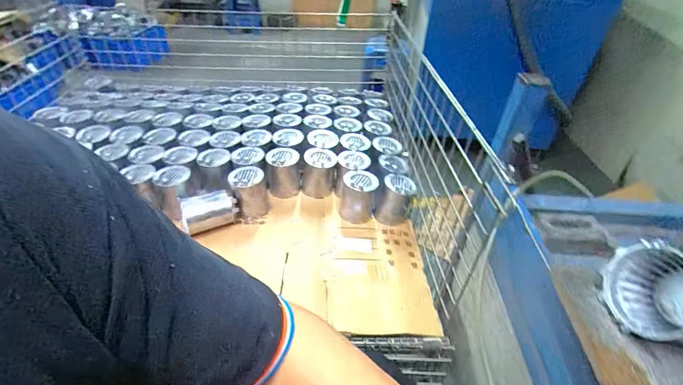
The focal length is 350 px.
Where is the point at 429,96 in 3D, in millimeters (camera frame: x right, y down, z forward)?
(197, -216, 783)

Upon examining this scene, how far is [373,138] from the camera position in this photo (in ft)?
3.46

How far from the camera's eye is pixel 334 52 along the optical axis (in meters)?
1.33

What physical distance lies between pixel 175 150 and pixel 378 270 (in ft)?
2.12

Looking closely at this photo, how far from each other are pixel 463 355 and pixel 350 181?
446 mm

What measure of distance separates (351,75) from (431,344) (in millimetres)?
1017

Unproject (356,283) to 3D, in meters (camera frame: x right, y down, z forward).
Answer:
(0.034, 0.203, 0.779)

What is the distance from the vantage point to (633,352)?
35.2 cm

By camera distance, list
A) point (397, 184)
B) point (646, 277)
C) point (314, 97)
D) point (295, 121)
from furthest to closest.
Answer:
point (314, 97)
point (295, 121)
point (397, 184)
point (646, 277)

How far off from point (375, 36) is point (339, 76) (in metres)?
0.20

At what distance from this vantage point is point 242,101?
1.22 m

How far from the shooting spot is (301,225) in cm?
89.8

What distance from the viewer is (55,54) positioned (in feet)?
3.76

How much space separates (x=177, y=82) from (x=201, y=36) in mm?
210

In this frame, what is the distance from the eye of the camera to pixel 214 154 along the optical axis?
95.4 centimetres

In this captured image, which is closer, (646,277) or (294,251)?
(646,277)

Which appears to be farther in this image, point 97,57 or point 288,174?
point 97,57

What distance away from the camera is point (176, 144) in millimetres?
990

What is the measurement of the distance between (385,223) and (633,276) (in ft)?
1.95

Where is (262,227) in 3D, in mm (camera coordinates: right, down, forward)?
(-202, 89, 892)

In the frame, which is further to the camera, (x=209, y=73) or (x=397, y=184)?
(x=209, y=73)

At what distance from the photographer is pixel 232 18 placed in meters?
1.26

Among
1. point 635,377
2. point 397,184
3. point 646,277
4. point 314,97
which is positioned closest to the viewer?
point 635,377
